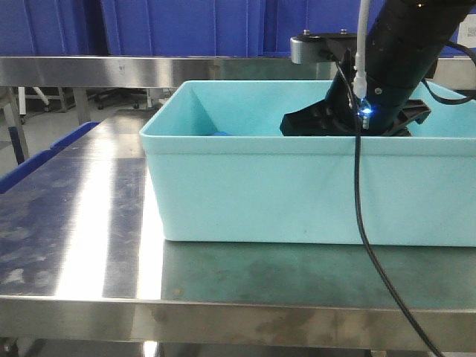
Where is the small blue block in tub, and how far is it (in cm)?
(218, 132), 51.4 cm
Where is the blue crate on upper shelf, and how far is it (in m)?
(132, 27), 0.771 m
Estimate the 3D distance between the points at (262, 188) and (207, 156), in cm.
5.2
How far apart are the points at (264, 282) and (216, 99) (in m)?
0.268
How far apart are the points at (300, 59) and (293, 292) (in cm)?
22.7
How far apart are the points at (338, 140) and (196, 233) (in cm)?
14.0
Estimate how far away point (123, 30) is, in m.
0.769
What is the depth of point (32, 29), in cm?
76.1
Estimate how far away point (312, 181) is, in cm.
29.1
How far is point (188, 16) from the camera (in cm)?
75.9
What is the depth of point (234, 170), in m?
0.290
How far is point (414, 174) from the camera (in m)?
0.285
